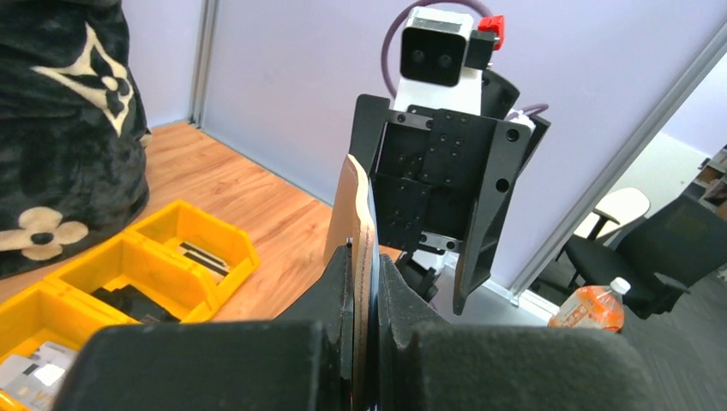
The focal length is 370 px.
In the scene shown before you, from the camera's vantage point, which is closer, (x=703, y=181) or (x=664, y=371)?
(x=664, y=371)

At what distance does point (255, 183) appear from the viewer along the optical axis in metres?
0.917

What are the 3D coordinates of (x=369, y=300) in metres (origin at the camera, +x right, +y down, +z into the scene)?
(0.000, 0.024, 0.097)

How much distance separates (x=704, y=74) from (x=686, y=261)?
184.8cm

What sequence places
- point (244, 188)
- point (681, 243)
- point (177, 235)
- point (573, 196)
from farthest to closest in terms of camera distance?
1. point (681, 243)
2. point (244, 188)
3. point (573, 196)
4. point (177, 235)

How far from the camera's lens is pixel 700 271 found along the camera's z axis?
1.923 metres

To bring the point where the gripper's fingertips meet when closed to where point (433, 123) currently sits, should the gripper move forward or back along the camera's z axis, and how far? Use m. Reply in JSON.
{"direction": "forward", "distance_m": 0.091}

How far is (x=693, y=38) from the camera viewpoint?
24.94 inches

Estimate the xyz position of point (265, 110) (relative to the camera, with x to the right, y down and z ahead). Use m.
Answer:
(-0.287, -0.270, 1.013)

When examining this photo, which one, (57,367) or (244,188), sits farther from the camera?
(244,188)

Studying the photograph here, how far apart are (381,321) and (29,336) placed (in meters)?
0.591

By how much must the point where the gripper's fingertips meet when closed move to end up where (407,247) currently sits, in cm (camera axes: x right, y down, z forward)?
(2.7, 0.8, 11.0)

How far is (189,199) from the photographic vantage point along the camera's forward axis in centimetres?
78.1

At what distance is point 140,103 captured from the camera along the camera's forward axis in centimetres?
60.5

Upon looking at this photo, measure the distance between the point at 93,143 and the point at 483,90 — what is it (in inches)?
20.99

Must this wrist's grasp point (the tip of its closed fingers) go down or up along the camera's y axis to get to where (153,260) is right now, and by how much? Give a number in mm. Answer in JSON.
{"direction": "down", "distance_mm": 58}

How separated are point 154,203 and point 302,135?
0.409 metres

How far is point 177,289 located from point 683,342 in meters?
3.405

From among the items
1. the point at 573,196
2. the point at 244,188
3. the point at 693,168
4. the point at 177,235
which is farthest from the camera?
the point at 693,168

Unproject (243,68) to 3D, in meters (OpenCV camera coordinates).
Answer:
(-0.337, -0.378, 0.984)

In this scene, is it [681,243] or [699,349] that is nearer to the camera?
[681,243]

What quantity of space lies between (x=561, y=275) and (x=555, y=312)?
2053mm

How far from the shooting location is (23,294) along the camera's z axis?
429 mm

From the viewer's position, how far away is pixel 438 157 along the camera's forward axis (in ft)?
0.799

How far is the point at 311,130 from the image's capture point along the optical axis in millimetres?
985

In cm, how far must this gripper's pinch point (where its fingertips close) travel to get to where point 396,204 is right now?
10.9

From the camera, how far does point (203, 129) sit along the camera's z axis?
1.109 metres
